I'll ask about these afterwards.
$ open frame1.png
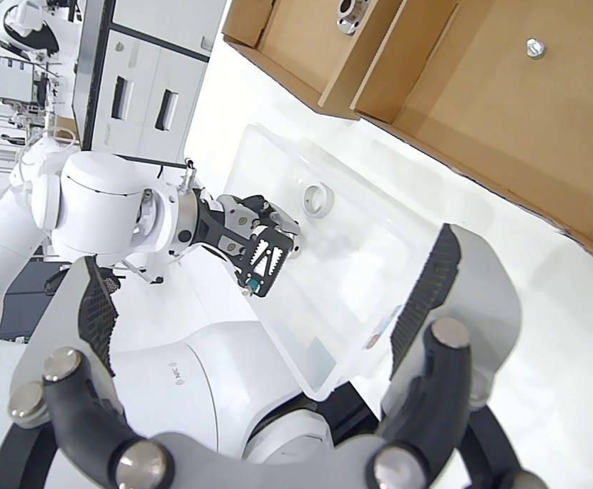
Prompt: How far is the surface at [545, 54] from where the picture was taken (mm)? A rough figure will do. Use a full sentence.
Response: Along the camera's viewing axis, the surface at [545, 54] is 282 mm out.

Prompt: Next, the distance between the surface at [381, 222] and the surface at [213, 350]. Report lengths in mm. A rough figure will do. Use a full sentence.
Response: The distance of the surface at [381, 222] from the surface at [213, 350] is about 306 mm.

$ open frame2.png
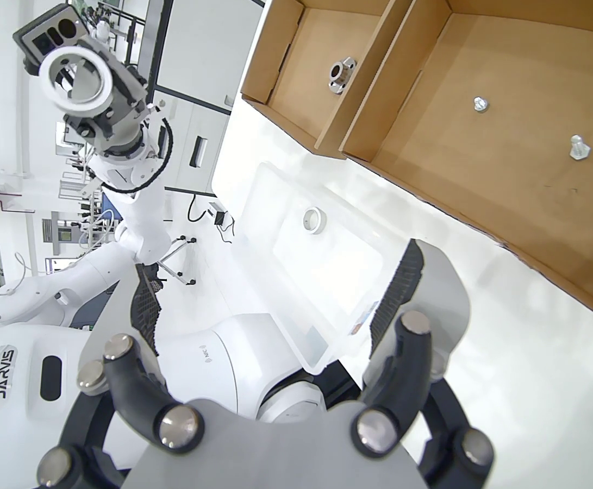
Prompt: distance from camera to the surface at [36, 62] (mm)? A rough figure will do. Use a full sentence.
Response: In this image, the depth of the surface at [36, 62] is roughly 233 mm.

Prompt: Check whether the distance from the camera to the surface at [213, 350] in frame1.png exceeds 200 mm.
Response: yes

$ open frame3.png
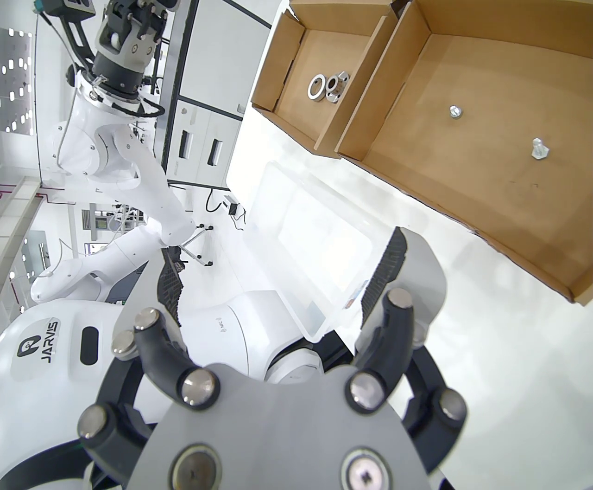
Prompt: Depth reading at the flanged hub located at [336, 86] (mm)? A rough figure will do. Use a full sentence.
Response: The distance between the camera and the flanged hub located at [336, 86] comes out to 409 mm.

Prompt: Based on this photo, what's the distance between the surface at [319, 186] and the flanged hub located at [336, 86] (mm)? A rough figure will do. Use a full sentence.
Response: The 3D distance between the surface at [319, 186] and the flanged hub located at [336, 86] comes to 191 mm.

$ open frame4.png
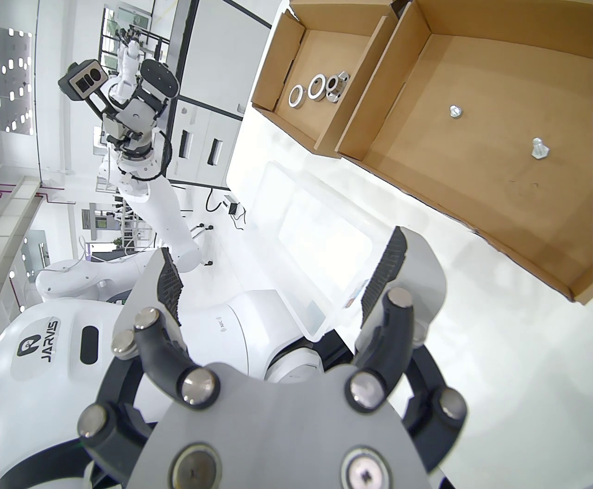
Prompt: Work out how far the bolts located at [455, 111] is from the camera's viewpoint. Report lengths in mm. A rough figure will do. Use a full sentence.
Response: Along the camera's viewing axis, the bolts located at [455, 111] are 263 mm out.

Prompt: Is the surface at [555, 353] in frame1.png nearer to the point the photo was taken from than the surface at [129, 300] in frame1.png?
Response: yes

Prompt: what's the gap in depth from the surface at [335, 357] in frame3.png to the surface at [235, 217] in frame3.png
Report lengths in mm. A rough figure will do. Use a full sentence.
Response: The additional distance from the camera to the surface at [235, 217] in frame3.png, beyond the surface at [335, 357] in frame3.png, is 1953 mm.

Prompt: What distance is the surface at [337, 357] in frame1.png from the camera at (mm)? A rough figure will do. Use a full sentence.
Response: The scene depth at the surface at [337, 357] in frame1.png is 453 mm.

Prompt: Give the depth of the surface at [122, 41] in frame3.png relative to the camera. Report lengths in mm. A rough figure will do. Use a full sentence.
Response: The distance between the lens and the surface at [122, 41] in frame3.png is 239 mm.

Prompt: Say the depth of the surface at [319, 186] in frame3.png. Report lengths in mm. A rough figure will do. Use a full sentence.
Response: The surface at [319, 186] in frame3.png has a depth from the camera of 468 mm.

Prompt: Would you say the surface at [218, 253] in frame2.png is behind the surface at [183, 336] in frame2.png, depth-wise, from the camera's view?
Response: yes

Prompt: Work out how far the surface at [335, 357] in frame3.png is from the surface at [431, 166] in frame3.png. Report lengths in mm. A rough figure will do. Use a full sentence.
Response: The actual distance between the surface at [335, 357] in frame3.png and the surface at [431, 166] in frame3.png is close to 601 mm.

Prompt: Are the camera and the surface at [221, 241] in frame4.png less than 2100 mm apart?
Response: no

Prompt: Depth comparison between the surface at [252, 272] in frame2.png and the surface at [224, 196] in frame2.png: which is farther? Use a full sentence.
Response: Out of the surface at [252, 272] in frame2.png and the surface at [224, 196] in frame2.png, the one further from the camera is the surface at [224, 196] in frame2.png.

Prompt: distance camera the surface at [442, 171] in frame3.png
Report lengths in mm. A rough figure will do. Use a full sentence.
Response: The estimated depth of the surface at [442, 171] in frame3.png from the camera is 285 mm.

